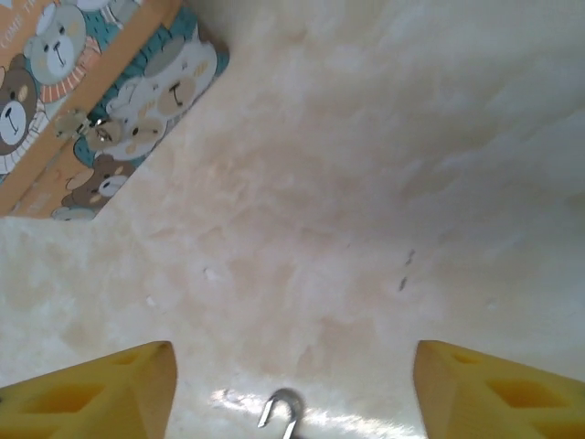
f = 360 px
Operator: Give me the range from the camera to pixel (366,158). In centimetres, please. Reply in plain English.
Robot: The estimated depth of pixel (366,158) from the camera is 19 cm.
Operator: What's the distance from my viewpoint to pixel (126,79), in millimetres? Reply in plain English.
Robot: The depth of pixel (126,79) is 191 mm.
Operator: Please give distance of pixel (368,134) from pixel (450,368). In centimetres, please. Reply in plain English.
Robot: The Euclidean distance from pixel (368,134) to pixel (450,368) measures 14 cm.
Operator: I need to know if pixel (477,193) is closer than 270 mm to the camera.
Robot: Yes.
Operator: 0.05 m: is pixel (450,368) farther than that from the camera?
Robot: Yes.
